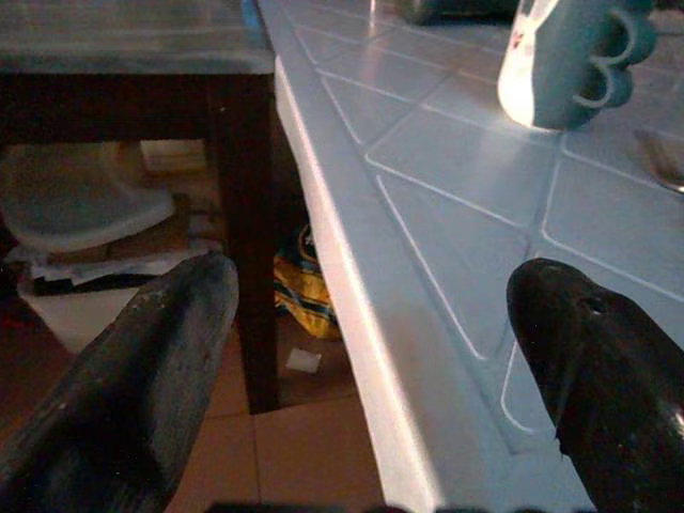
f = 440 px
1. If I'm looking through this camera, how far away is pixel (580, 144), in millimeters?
Its depth is about 292 millimeters.
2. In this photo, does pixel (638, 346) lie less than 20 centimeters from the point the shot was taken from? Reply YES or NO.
YES
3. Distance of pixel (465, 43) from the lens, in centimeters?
Somewhere near 46.1 centimeters.
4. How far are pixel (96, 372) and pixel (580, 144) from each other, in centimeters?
Roughly 31.4 centimeters in a straight line.
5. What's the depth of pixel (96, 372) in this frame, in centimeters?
Close to 6.1 centimeters.
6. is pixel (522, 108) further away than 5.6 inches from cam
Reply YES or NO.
YES
